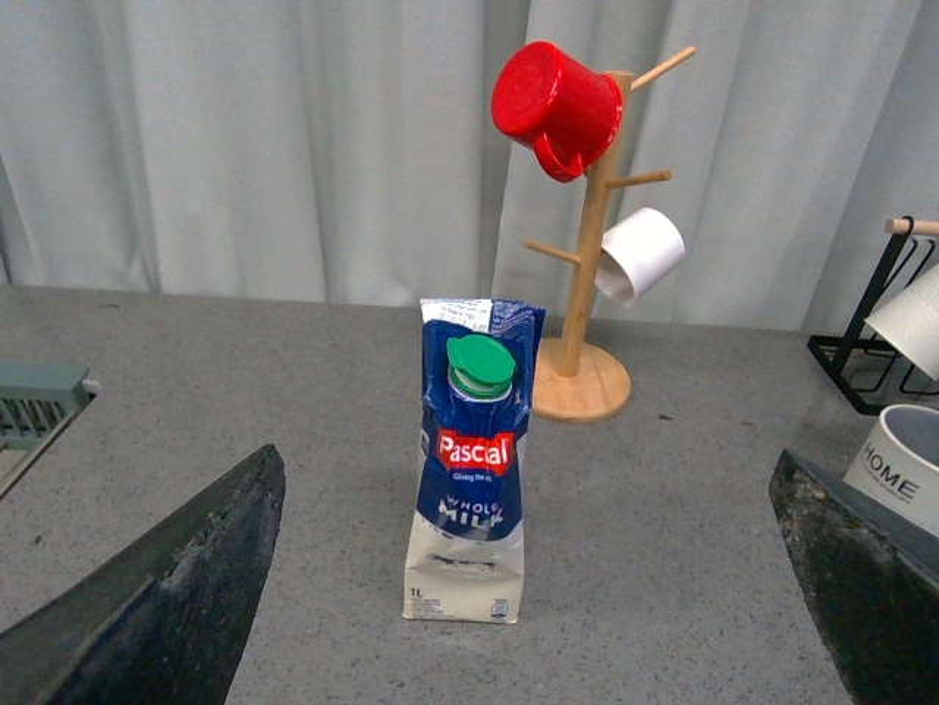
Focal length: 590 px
Operator: What is the separation between the fingertips and the cup located at (555, 106) (centimetres)?
Robot: 35
